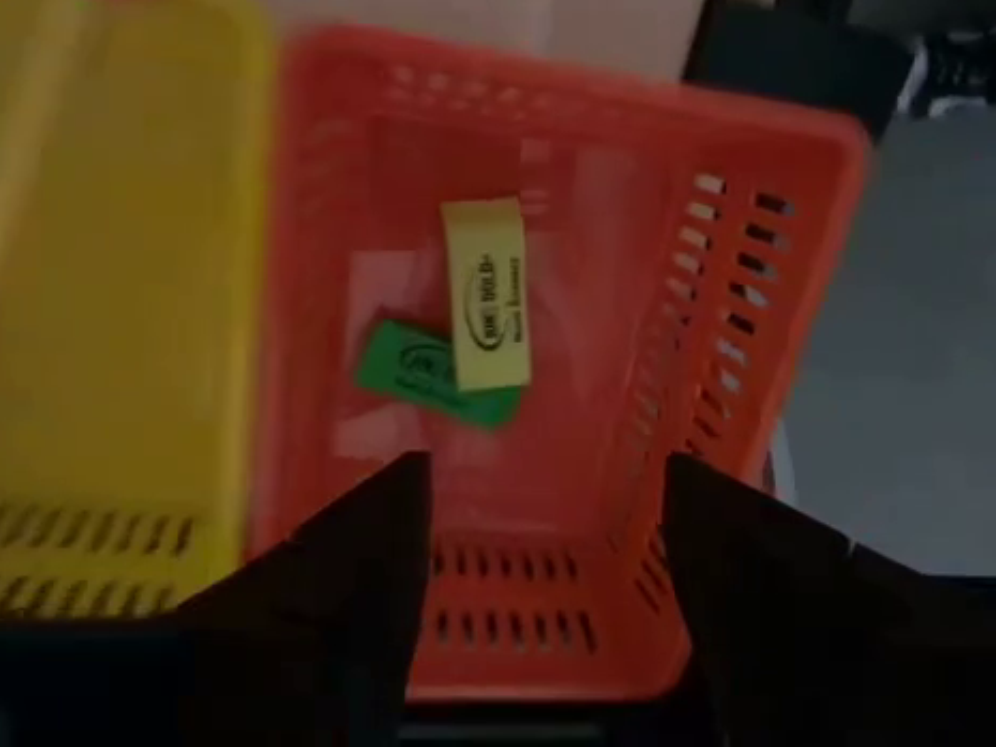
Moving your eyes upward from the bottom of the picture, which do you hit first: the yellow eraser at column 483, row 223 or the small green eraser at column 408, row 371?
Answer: The small green eraser.
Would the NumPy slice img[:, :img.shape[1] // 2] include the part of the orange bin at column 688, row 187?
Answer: No.
